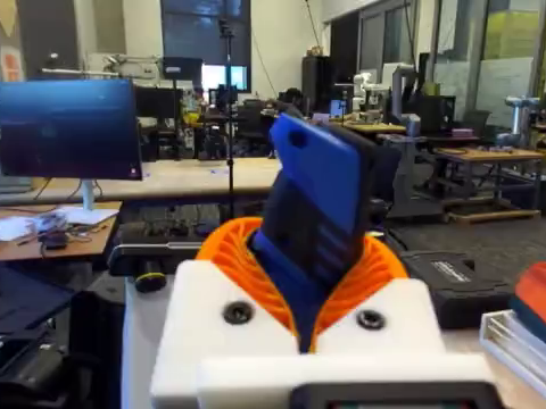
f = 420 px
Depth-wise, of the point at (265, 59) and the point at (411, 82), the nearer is the point at (411, 82).
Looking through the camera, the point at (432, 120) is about 4.05 metres away.
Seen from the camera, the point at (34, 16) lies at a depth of 3.73 metres.
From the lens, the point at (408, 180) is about 3.80 metres away.
